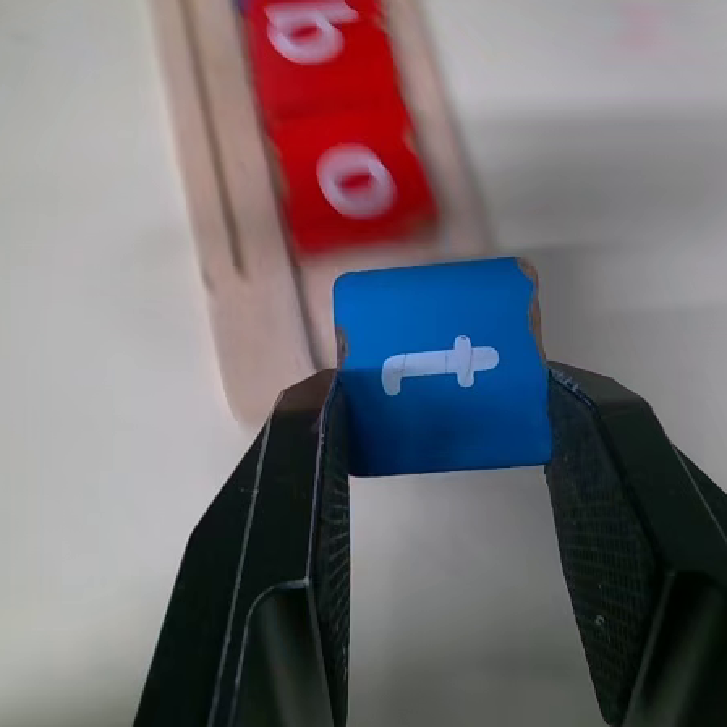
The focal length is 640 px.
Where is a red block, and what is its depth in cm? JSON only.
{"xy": [355, 188], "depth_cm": 14.4}
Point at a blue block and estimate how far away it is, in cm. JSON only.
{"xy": [442, 376], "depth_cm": 9.4}
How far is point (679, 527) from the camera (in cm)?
6.2
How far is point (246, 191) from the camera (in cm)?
14.8
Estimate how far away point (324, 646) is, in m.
0.063
